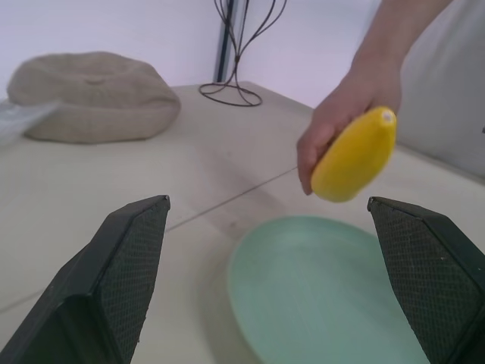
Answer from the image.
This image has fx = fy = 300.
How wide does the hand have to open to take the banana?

3.9 cm

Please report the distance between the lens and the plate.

26.4 cm

